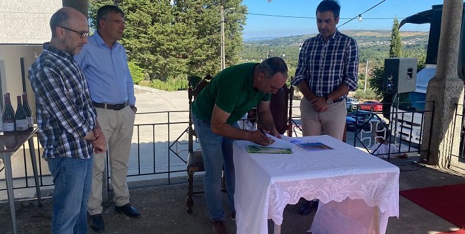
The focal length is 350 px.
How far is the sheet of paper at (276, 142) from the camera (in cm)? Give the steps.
Endpoints: (247, 143), (292, 147)
Real size ≈ 29.8 cm
Size in pixels = √((292 - 247)² + (147 - 143)²) = 45 px
Depth = focal length · real size / size in pixels = 350 · 29.8 / 45 = 231.8 cm
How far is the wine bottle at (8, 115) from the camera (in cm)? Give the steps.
Endpoints: (6, 92), (9, 132)
Real size ≈ 30.6 cm
Size in pixels = √((9 - 6)² + (132 - 92)²) = 40 px
Depth = focal length · real size / size in pixels = 350 · 30.6 / 40 = 267.8 cm
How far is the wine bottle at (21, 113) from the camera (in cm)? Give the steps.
Endpoints: (19, 95), (21, 131)
Real size ≈ 26.8 cm
Size in pixels = √((21 - 19)² + (131 - 95)²) = 36 px
Depth = focal length · real size / size in pixels = 350 · 26.8 / 36 = 260.6 cm
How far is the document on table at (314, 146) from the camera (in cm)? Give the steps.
Endpoints: (290, 141), (333, 149)
Real size ≈ 29.4 cm
Size in pixels = √((333 - 290)² + (149 - 141)²) = 44 px
Depth = focal length · real size / size in pixels = 350 · 29.4 / 44 = 233.9 cm
